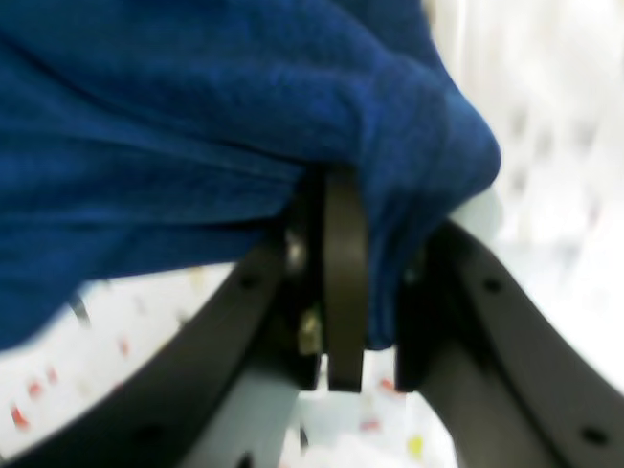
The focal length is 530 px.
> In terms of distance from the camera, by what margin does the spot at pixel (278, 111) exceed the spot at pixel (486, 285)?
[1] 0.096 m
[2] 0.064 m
2
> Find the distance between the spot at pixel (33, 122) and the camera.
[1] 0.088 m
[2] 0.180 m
2
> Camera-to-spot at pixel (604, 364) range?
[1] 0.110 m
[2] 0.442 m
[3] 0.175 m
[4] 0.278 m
3
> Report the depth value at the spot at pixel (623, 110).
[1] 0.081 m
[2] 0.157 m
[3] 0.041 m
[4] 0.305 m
2
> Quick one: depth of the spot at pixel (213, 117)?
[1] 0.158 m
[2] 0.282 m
1
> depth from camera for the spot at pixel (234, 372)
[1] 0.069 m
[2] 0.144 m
1
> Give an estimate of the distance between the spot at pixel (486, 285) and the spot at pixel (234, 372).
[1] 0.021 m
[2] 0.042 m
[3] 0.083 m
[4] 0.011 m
2
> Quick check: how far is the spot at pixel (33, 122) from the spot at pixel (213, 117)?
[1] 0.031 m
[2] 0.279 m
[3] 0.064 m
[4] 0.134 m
3
